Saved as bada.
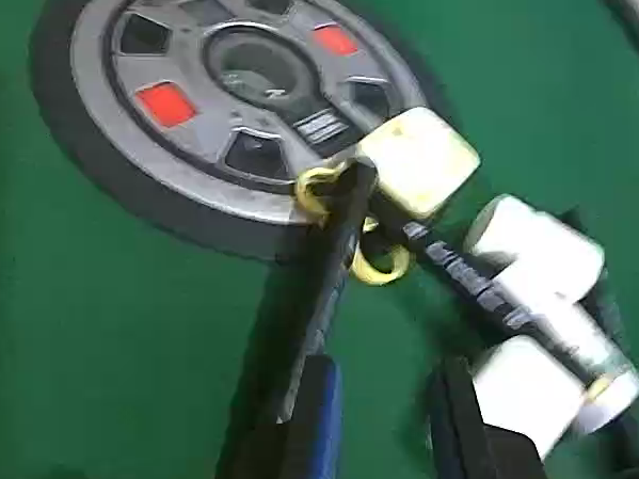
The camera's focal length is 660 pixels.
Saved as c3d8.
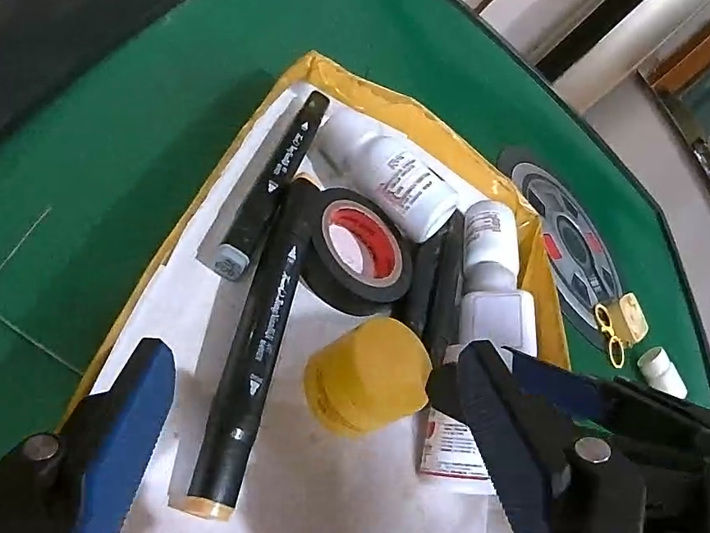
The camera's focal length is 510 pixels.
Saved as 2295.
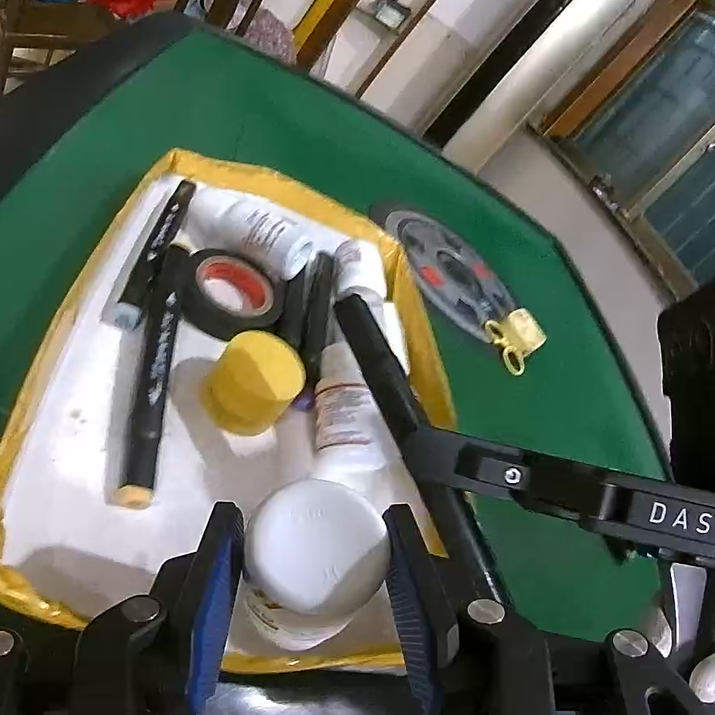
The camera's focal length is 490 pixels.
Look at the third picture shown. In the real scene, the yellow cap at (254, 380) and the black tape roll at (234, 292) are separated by 9 cm, point to point.
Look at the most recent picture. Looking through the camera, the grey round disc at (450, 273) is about 49 cm away.
